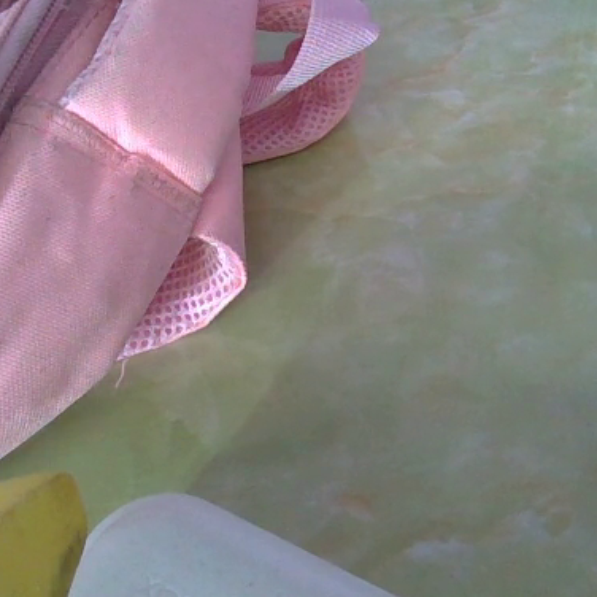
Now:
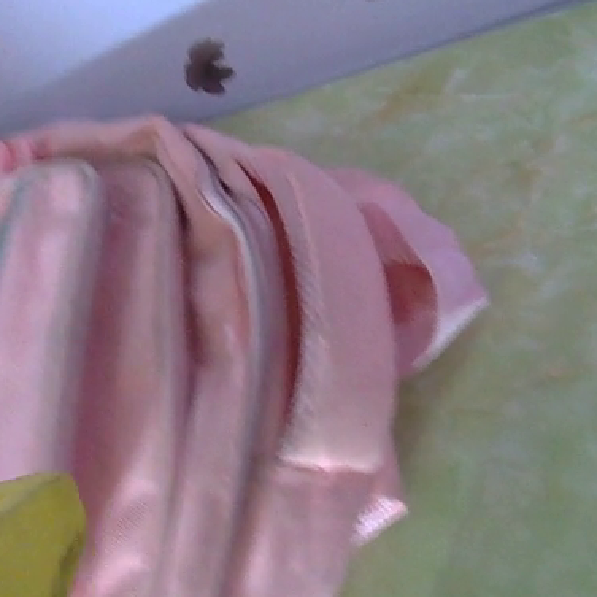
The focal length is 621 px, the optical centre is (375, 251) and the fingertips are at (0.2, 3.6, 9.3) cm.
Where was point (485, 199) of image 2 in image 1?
[414, 44]
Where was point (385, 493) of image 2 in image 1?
[216, 234]
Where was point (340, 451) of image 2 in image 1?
[146, 128]
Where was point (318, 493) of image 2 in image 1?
[108, 173]
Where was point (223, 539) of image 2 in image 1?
out of view
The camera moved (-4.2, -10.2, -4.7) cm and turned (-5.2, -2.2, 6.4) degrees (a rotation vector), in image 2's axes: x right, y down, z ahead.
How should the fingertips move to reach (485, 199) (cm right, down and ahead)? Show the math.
Same point in image 1: (414, 44)
Lens distortion: small
Without the rotation = (414, 44) rotated by (5.2, 2.2, -6.4) degrees = (412, -26)
Parallax in y = -26 - 199 = -225 px
Pixels from centre = -26 - 251 = -277 px
Depth = (focal length × move down - pixels from centre × move ahead) / parallax = (621 × (-10.2) - (-277) × (-4.7)) / (-225) = (-6334.2 - 1301.9) / (-225) = -7636.1 / (-225) = 33.9 cm
Right of the camera = (x - centre x) × depth / focal length = (485 - 375) × 33.9 / 621 = 6.0 cm
Down from the camera = (y - centre y) × depth / focal length = (199 - 251) × 33.9 / 621 = -2.8 cm
From the fingertips = (right, down, depth) - fingertips = (6.0, -2.8, 33.9) - (0.2, 3.6, 9.3) = (5.8, -6.4, 24.6) cm
If I closed now, would that point be between the fingertips? no
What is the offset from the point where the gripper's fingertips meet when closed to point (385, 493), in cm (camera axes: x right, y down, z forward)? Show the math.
Same point in image 1: (216, 234)
Lens distortion: small
Without the rotation = (216, 234) rotated by (5.2, 2.2, -6.4) degrees = (236, 194)
Parallax in y = 194 - 493 = -299 px
Pixels from centre = 194 - 251 = -57 px
Depth = (focal length × move down - pixels from centre × move ahead) / parallax = (621 × (-10.2) - (-57) × (-4.7)) / (-299) = (-6334.2 - 267.9) / (-299) = -6602.1 / (-299) = 22.1 cm
Right of the camera = (x - centre x) × depth / focal length = (385 - 375) × 22.1 / 621 = 0.4 cm
Down from the camera = (y - centre y) × depth / focal length = (493 - 251) × 22.1 / 621 = 8.6 cm
From the fingertips = (right, down, depth) - fingertips = (0.4, 8.6, 22.1) - (0.2, 3.6, 9.3) = (0.2, 5.0, 12.8) cm
If I closed now, would that point be between the fingertips? no
